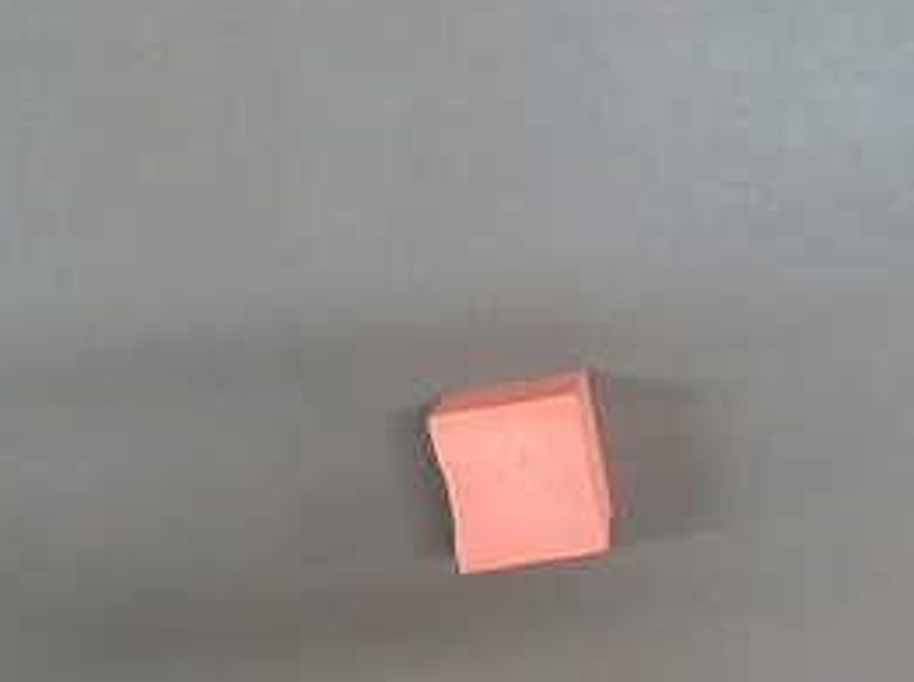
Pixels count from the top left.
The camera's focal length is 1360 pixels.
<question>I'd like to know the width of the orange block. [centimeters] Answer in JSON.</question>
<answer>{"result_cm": 5.9}</answer>
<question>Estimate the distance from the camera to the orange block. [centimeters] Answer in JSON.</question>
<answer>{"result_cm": 51.4}</answer>
